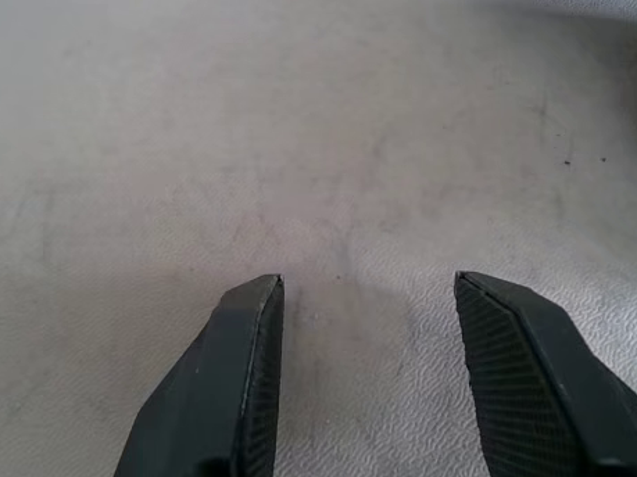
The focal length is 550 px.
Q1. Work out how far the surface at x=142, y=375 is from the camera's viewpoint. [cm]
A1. 9.5

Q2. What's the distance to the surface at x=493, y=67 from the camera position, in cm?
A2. 14.1

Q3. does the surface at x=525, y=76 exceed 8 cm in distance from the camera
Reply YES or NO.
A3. YES

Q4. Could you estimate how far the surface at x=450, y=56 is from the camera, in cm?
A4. 14.2

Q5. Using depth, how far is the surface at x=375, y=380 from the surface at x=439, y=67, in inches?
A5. 3.3

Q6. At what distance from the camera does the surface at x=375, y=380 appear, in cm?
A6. 9.6

